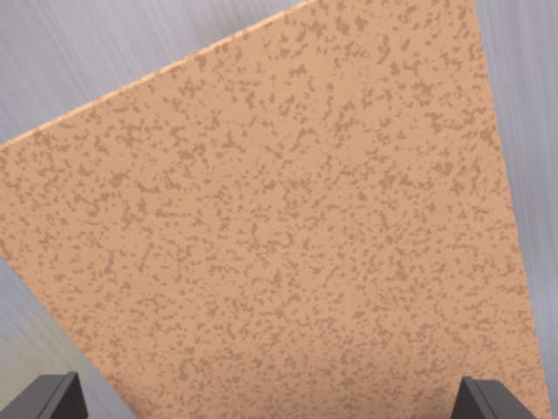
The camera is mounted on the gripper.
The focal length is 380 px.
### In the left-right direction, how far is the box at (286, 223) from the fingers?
Right by 4 mm.

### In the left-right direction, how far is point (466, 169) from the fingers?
Right by 44 mm.

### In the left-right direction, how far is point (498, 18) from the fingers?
Right by 63 mm.

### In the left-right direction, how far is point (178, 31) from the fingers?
Left by 25 mm.

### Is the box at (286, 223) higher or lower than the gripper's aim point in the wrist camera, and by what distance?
Up by 35 mm.

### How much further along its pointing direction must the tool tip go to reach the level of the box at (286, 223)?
17 mm.

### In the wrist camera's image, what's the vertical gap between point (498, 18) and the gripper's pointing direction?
Up by 79 mm.

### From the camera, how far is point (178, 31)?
105 mm.

